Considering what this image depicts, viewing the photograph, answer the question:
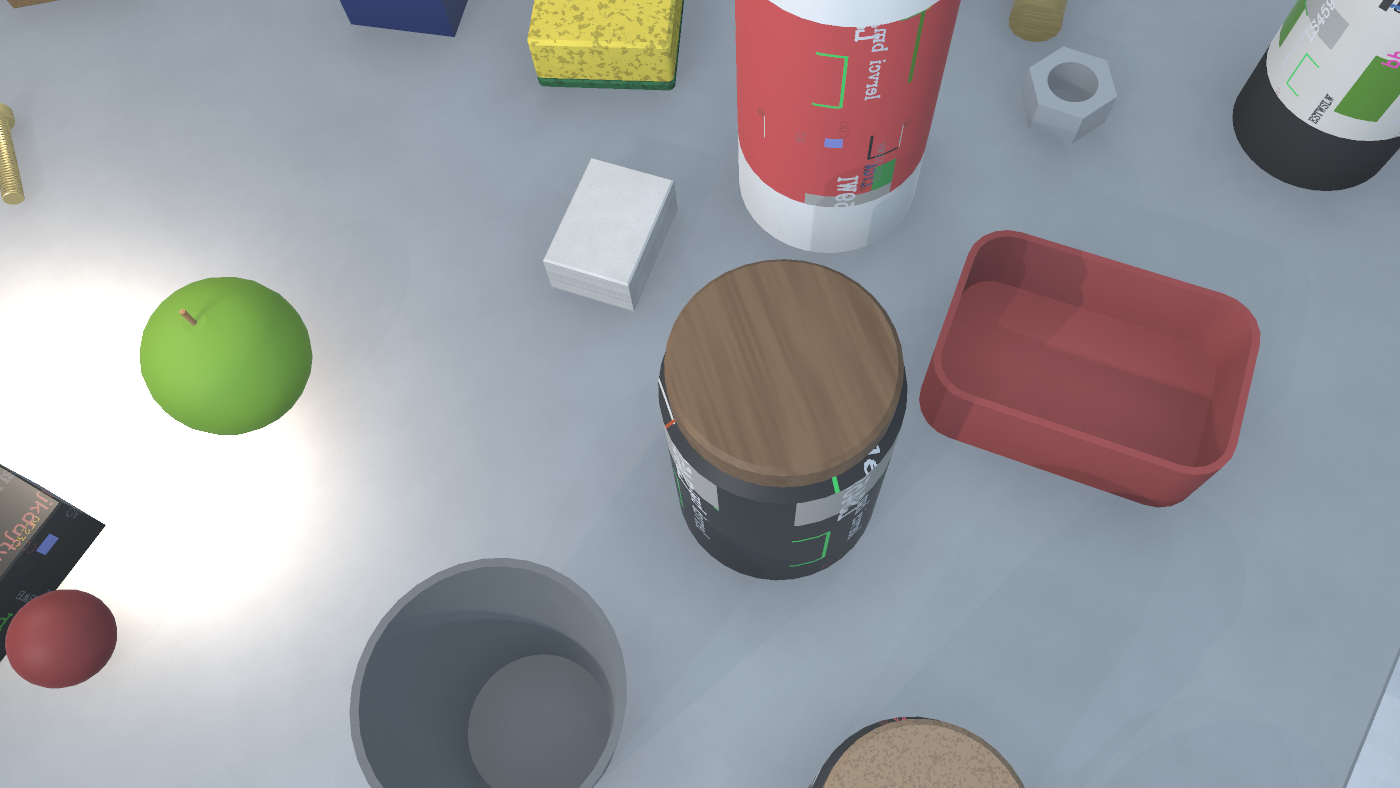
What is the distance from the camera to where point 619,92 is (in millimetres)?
572

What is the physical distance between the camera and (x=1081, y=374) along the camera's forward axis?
1.618 ft

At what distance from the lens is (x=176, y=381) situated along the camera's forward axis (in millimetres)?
452

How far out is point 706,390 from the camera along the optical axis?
0.358 m

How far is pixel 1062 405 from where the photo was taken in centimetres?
48.8

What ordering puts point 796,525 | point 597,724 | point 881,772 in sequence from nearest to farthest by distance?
point 881,772, point 796,525, point 597,724

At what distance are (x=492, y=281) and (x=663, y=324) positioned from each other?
0.287 feet

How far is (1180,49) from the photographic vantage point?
22.29 inches

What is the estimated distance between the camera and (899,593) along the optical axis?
46.1cm

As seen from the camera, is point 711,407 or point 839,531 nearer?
point 711,407

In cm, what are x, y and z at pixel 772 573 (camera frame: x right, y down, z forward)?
(3.0, 7.4, 44.9)

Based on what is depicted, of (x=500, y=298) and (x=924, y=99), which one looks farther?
(x=500, y=298)

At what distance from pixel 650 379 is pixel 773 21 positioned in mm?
175

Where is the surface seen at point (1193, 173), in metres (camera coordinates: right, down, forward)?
(0.242, -0.108, 0.536)

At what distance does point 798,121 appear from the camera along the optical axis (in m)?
0.441

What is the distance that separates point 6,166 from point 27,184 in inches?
0.51

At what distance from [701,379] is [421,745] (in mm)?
171
